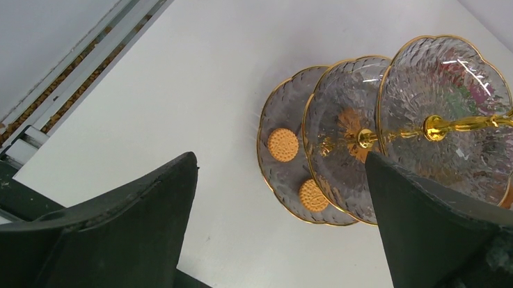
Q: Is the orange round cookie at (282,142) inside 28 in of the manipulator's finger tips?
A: Yes
